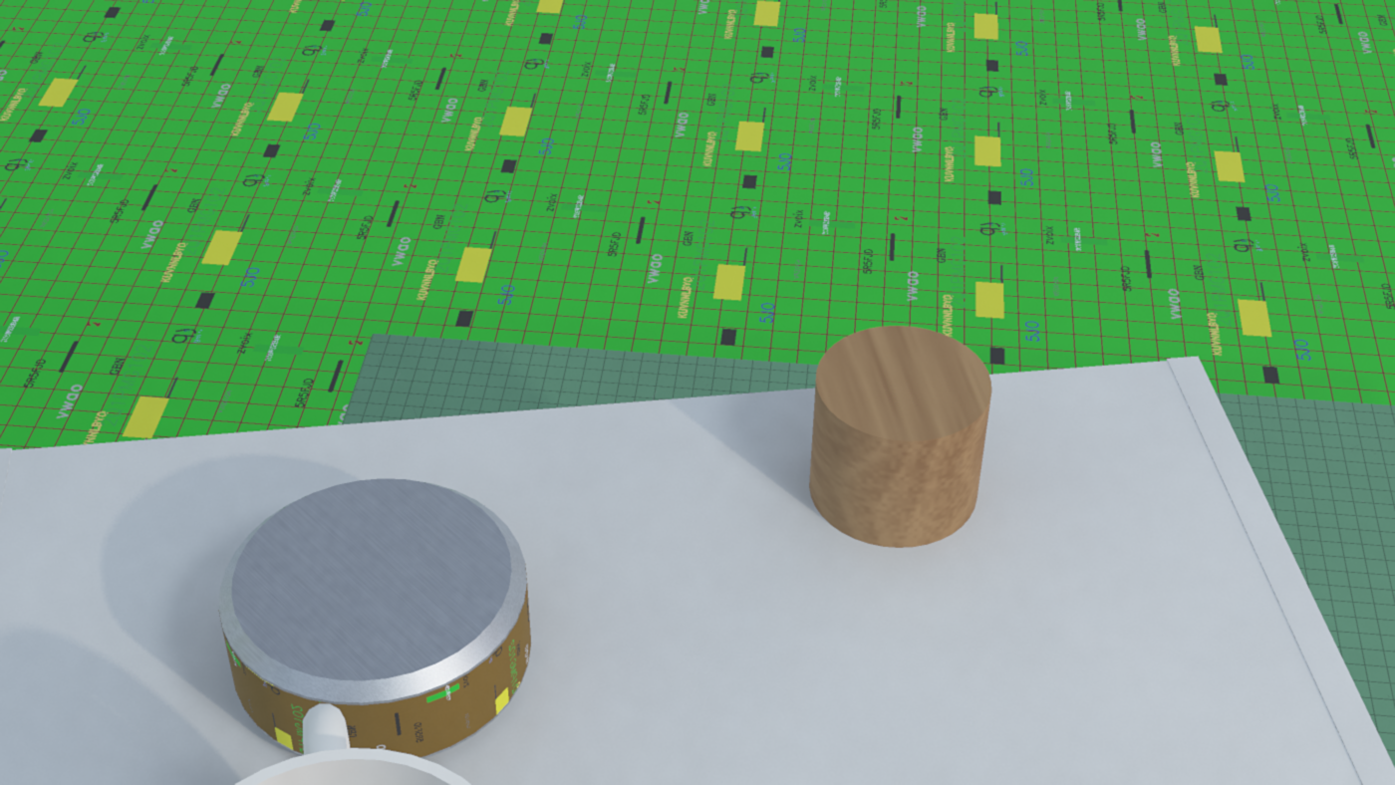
> how far away is the can at 379,616 from the camera in this shot
Reply in plain English.
About 55.7 centimetres.
> closest to cam between the cylinder at 898,435 and the spot at 518,384? Reply in plain English.
Going with the cylinder at 898,435.
> is the spot at 581,666 further away than 140 centimetres from cam
No
> How far away from the viewer does the spot at 812,241 sit? Reply in plain English.
About 233.0 centimetres from the camera.
> What's the z-distance of the spot at 1369,647 from the camera? Reply in plain English.
The spot at 1369,647 sits about 106.4 centimetres away.
> What is the depth value of the spot at 266,695? Reply in plain English.
It's about 55.0 centimetres away.
